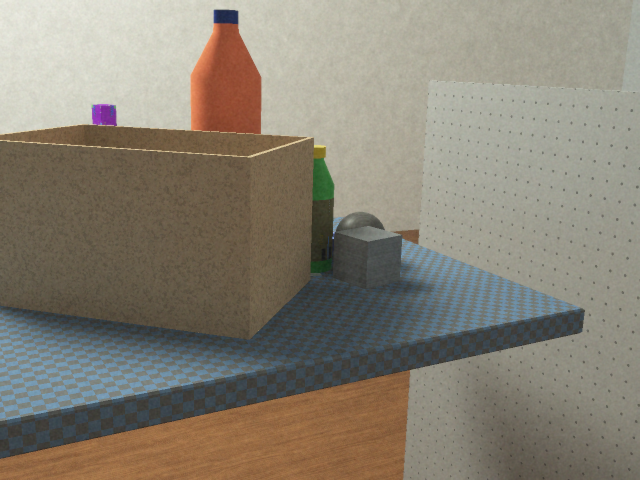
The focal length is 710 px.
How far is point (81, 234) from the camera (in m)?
0.68
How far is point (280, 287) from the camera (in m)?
0.74
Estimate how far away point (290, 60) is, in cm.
446.8
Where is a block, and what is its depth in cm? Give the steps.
Pixel: (367, 257)
Edge pixels: (334, 256), (400, 258)
Size in the image = √((400 - 334)² + (258 - 256)²) = 66 px
True size ≈ 7.9 cm
Distance from the camera = focal length × true size / size in the image = 710 × 7.9 / 66 = 85.0 cm
